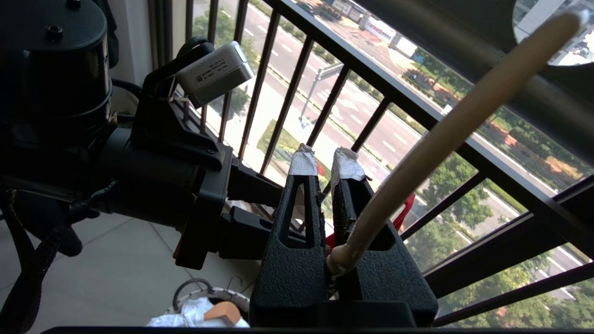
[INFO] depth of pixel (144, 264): 110 cm
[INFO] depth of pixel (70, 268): 108 cm
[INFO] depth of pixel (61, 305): 102 cm
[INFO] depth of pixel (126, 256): 111 cm
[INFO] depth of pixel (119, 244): 113 cm
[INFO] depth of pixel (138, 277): 107 cm
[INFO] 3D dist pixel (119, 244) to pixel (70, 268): 17 cm
